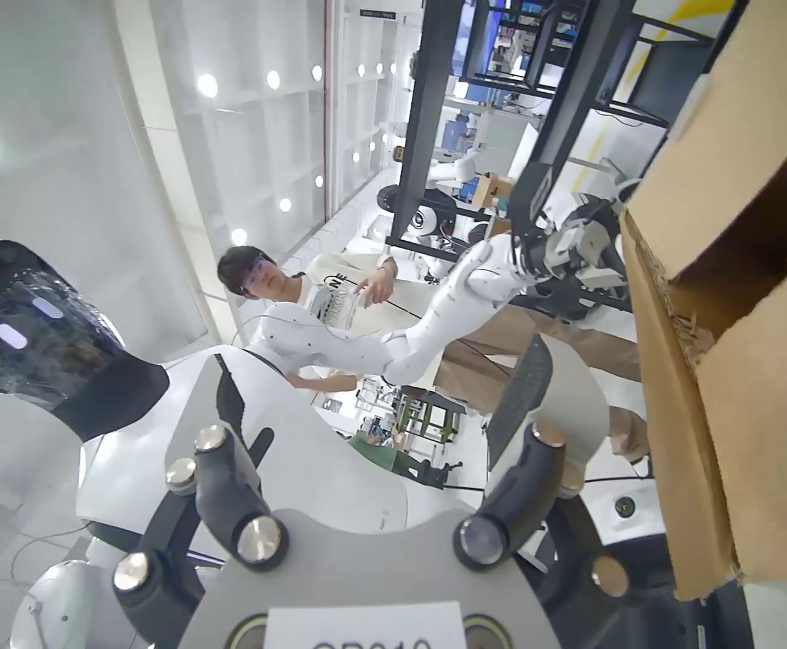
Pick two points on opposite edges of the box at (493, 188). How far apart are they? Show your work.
Physical size ≈ 16.7 cm
Edges: (488, 206), (497, 176)
Size in pixels = √((497 - 488)² + (206 - 176)²) = 31 px
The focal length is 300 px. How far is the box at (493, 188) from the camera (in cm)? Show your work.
Distance = focal length × physical size / size in pixels = 300 × 16.7 / 31 = 161.6 cm
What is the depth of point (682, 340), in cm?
17.4
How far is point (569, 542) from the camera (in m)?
0.07
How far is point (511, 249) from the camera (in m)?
0.44
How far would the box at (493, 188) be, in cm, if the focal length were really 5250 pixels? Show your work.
Distance = focal length × physical size / size in pixels = 5250 × 16.7 / 31 = 2828.2 cm
